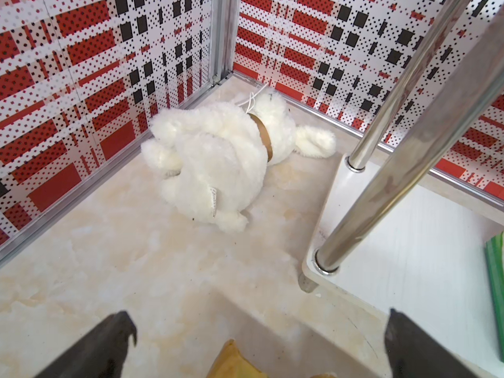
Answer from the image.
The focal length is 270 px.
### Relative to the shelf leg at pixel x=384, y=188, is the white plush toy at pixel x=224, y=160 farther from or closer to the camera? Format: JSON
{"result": "farther"}

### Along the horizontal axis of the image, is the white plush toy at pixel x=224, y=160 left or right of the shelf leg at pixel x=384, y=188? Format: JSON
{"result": "left"}

